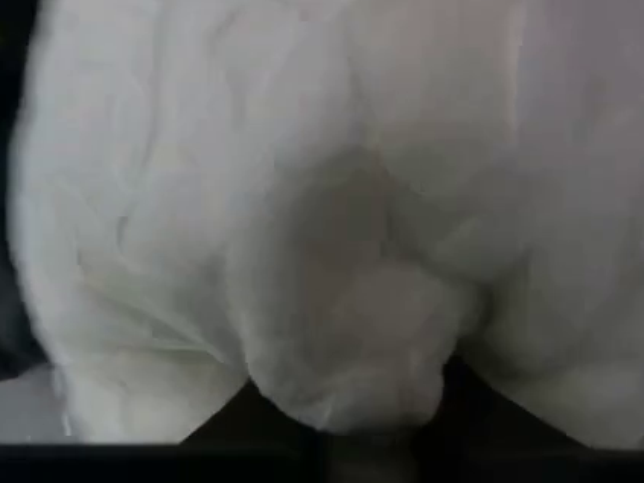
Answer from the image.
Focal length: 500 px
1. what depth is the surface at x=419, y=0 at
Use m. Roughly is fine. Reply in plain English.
The depth is 0.08 m.
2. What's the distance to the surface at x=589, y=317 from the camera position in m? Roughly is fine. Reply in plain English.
It's about 0.09 m away.
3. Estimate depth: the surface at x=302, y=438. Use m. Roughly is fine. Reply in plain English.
Depth: 0.06 m.
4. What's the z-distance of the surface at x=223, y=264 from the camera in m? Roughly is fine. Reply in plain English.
That's 0.08 m.
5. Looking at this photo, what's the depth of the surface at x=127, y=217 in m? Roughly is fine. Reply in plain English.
Estimated at 0.08 m.
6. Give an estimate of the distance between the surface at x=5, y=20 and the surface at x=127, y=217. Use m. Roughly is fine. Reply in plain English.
Somewhere around 0.12 m.
